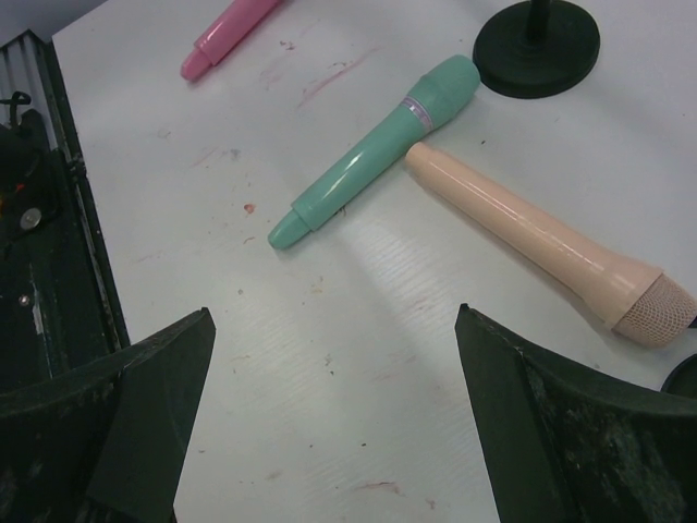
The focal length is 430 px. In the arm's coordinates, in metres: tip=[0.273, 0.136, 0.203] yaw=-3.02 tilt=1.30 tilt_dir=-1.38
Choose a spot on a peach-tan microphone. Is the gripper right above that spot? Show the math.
Peach-tan microphone: at (639, 304)
Where the gripper would land: (405, 391)
Gap right in the picture ≈ 0.153 m
Gap up in the picture ≈ 0.037 m
Picture right, in the arm's axes = (cos(yaw), sin(yaw)) = (cos(-3.02), sin(-3.02)) = (-0.993, -0.121)
Picture up, in the arm's axes = (-sin(yaw), cos(yaw)) = (0.121, -0.993)
Move = gap right × picture right + gap up × picture up = 0.153 × (-0.993, -0.121) + 0.037 × (0.121, -0.993) = (-0.147, -0.055) m
New position = tip + move = (0.273, 0.136) + (-0.147, -0.055) = (0.126, 0.081) m
Distance to move = √((-0.147)² + (-0.055)²) = 0.157 m
Lined up (within 0.02 m)? 0.157 ≥ 0.02, so no
